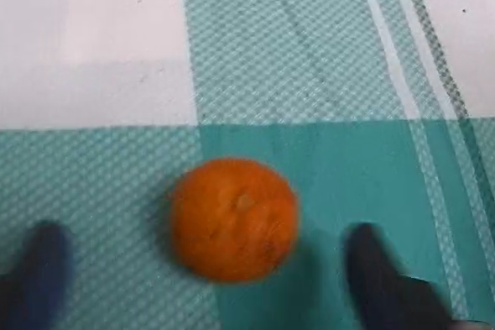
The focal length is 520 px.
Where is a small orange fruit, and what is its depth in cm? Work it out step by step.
Position in the image: (235, 213)
Edge pixels: (170, 220), (297, 220)
Size in the image = 297 - 170 = 127 px
Physical size ≈ 3.0 cm
Distance = focal length · physical size / size in the image = 520 · 3.0 / 127 = 12.3 cm
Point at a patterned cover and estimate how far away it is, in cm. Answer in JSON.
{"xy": [30, 1], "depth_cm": 16.6}
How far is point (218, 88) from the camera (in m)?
0.158
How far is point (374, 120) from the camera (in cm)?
16.0
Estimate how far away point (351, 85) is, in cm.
16.5
